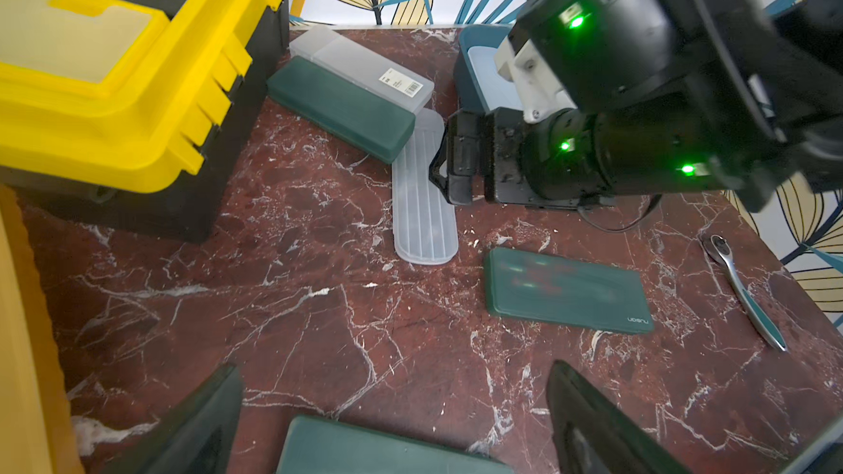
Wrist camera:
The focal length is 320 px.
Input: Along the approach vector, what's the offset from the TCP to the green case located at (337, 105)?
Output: 14.2 in
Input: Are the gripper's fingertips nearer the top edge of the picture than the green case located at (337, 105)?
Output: no
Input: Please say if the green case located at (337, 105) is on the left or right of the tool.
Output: left
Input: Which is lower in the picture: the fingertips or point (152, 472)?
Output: point (152, 472)
